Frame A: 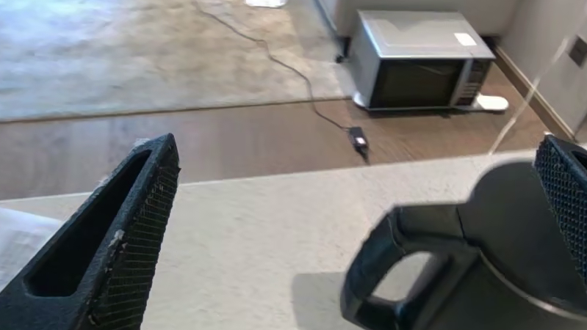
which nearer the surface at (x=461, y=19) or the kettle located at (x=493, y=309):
the kettle located at (x=493, y=309)
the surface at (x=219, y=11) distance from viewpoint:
2.30 meters
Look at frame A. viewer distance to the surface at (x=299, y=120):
1.81 meters
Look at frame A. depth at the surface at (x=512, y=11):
2.00 meters
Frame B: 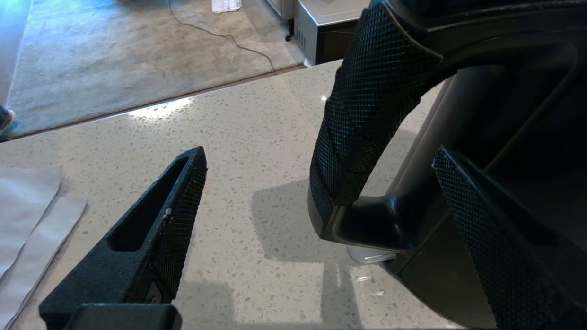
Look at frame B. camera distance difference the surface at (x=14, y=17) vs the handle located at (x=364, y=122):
1.92 meters
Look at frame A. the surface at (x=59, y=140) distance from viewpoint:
1.69 meters
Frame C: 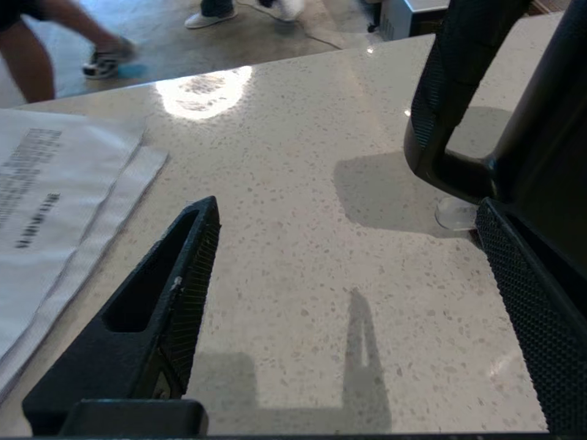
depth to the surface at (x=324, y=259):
0.26 meters
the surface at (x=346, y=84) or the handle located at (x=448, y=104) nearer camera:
the handle located at (x=448, y=104)
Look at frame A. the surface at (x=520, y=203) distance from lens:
0.29 meters
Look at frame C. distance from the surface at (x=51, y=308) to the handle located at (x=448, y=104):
0.25 meters
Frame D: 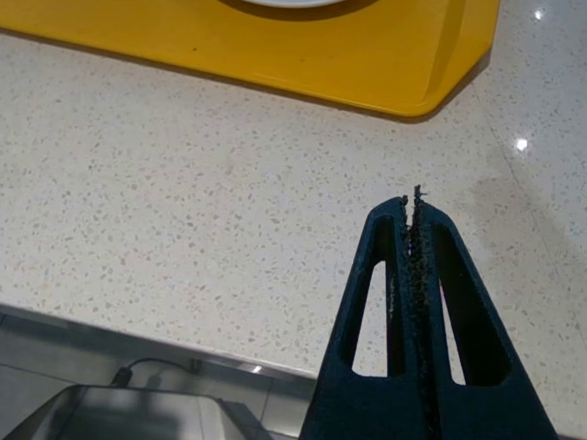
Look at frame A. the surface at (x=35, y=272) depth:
0.08 meters
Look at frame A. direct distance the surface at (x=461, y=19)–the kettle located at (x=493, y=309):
1.82 meters
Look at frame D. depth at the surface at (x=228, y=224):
0.36 meters
